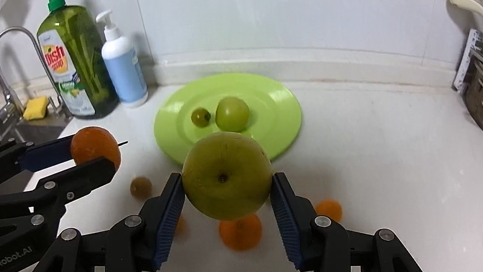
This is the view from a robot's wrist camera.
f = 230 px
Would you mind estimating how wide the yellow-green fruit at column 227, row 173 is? 4.4 cm
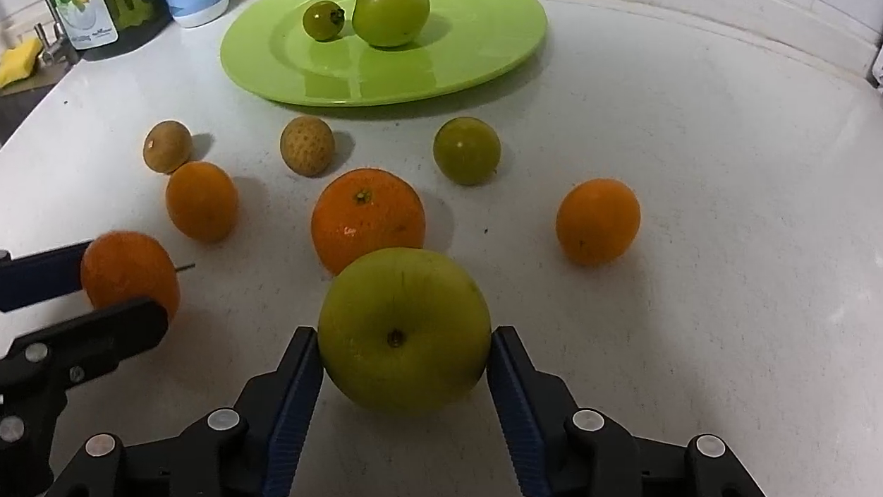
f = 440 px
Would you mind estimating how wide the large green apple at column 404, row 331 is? 4.4 cm
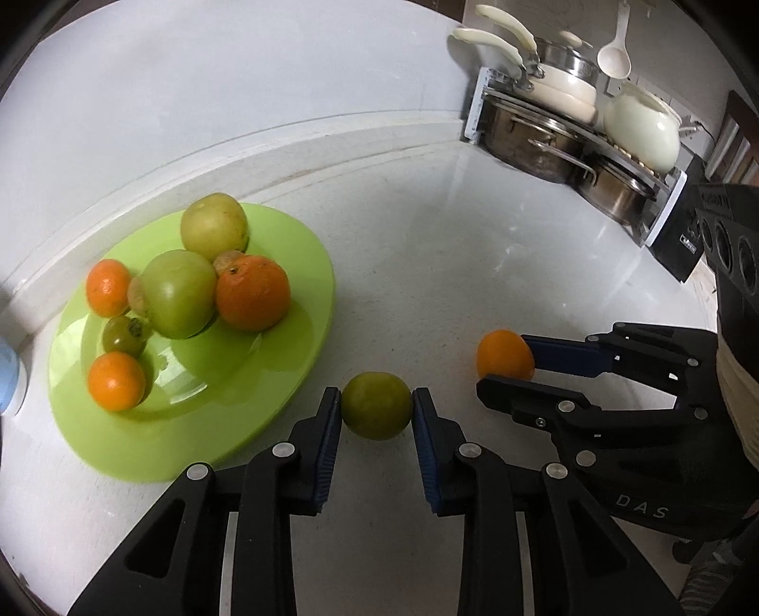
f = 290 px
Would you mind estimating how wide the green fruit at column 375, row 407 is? 2.8 cm
